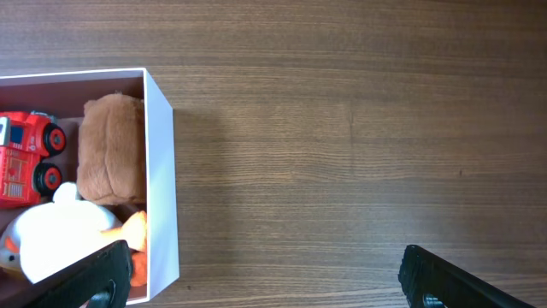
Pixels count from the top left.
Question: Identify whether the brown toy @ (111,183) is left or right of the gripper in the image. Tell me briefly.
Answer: Left, I think.

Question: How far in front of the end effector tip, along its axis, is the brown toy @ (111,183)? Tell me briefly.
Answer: About 12.9cm along the axis.

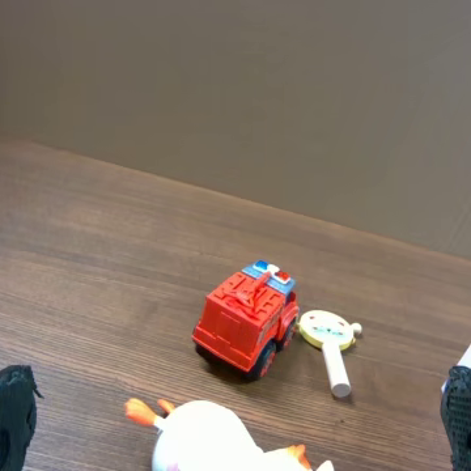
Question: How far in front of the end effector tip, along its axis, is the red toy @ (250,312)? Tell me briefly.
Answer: About 17.4cm along the axis.

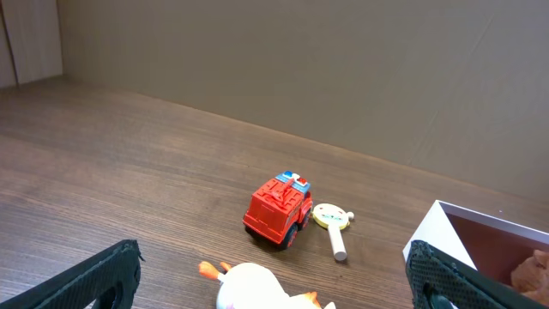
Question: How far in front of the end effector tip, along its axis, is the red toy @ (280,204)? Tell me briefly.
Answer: About 17.4cm along the axis.

